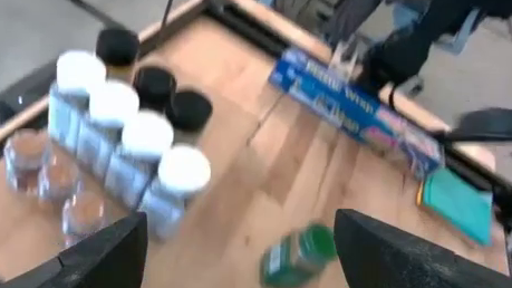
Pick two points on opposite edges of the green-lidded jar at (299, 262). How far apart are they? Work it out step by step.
Physical span ≈ 5.0 cm
Opposite edges: (283, 239), (310, 277)
Span in the image = √((310 - 283)² + (277 - 239)²) = 47 px
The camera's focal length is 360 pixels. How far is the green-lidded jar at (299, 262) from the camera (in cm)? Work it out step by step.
Distance = focal length · physical span / span in the image = 360 · 5.0 / 47 = 38.3 cm
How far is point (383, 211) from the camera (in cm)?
60.2
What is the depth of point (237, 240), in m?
0.473
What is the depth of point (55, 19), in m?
1.875
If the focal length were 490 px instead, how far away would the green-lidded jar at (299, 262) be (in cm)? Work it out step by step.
Distance = focal length · physical span / span in the image = 490 · 5.0 / 47 = 52.1 cm
